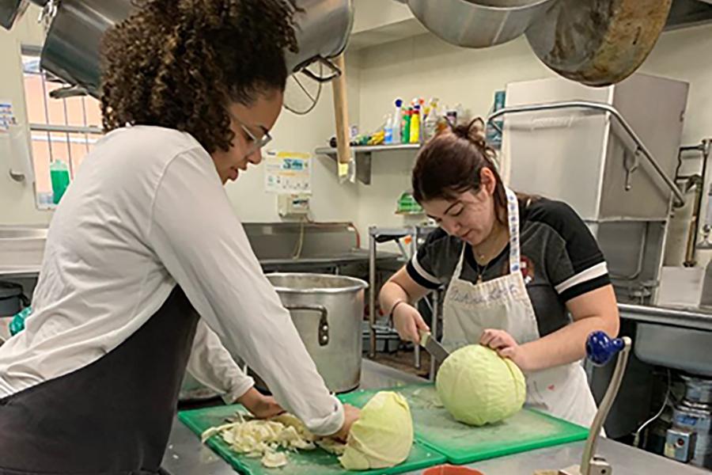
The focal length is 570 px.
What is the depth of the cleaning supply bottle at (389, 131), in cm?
403.5
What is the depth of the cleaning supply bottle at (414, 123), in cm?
384.2
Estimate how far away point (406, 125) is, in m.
3.910
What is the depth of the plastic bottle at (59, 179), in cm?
361.3
